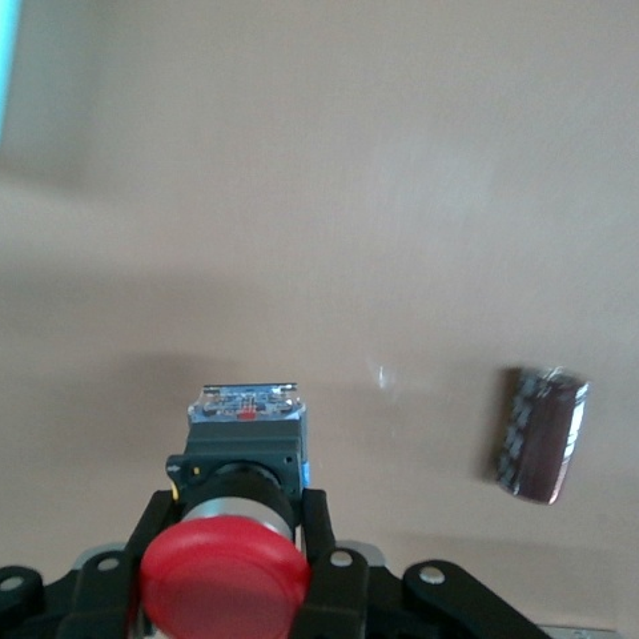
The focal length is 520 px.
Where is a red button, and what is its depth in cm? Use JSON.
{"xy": [221, 578], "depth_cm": 11.0}
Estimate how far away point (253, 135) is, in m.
0.241
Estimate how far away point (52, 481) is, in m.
0.264
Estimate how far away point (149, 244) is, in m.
0.248
